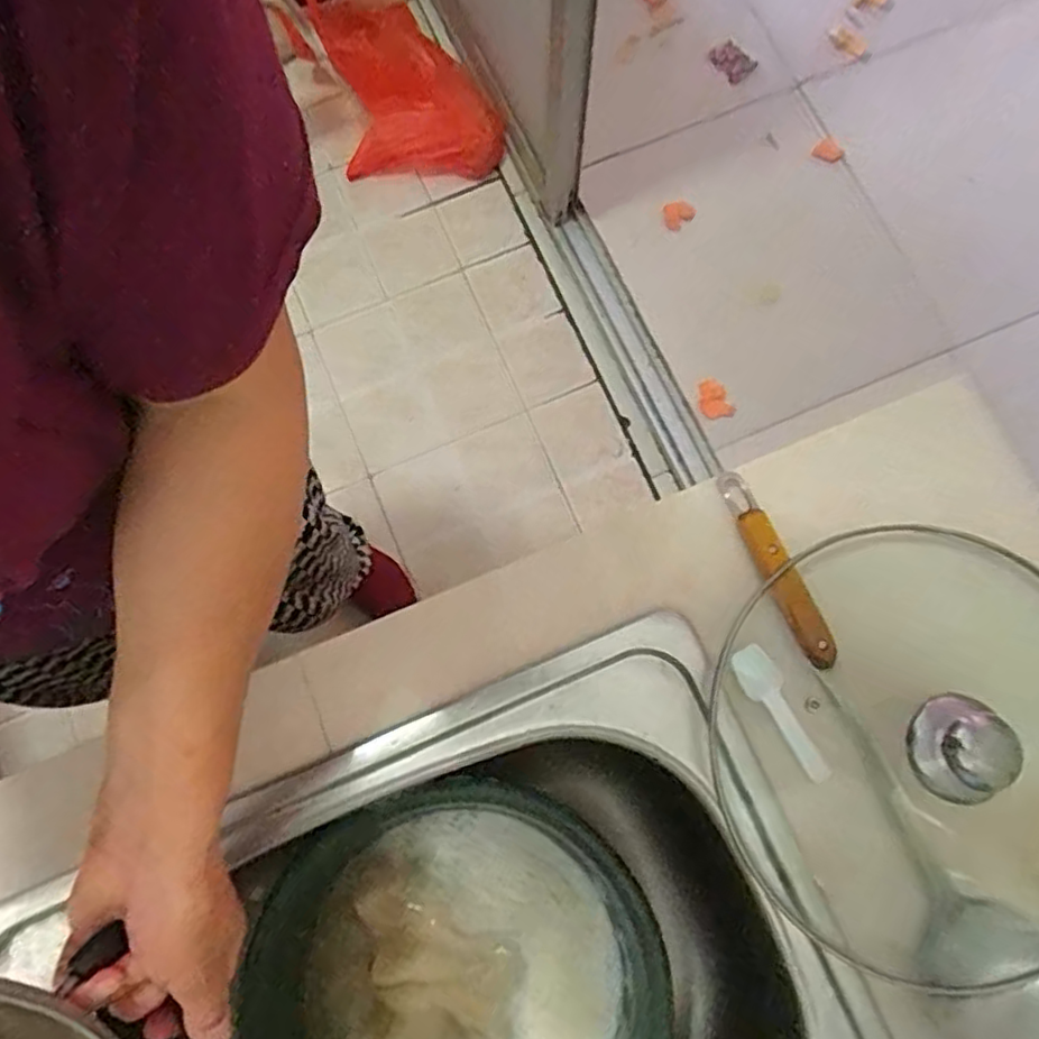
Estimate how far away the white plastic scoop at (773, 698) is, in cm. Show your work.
Endpoints: (740, 649), (827, 780)
True span ≈ 9.7 cm
Apparent span = √((827 - 740)² + (780 - 649)²) = 157 px
Focal length ≈ 710 px
Depth = focal length · true span / apparent span = 710 · 9.7 / 157 = 43.9 cm
